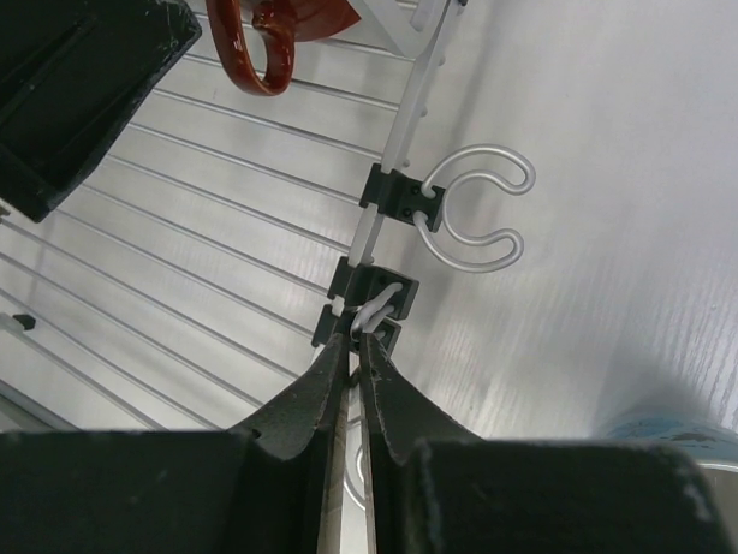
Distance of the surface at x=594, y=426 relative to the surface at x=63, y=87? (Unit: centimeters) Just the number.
25.1

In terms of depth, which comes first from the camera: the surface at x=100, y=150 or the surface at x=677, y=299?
surface at x=100, y=150

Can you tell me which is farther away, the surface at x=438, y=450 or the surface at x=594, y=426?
surface at x=594, y=426

